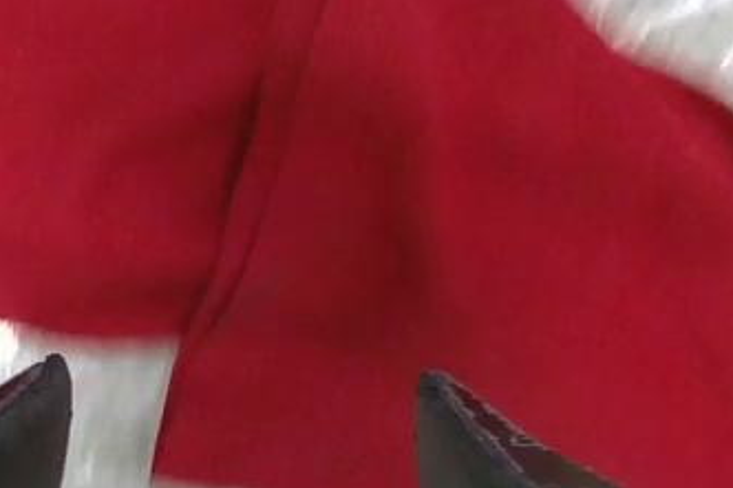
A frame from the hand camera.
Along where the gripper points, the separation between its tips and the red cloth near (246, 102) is 10.2 centimetres.
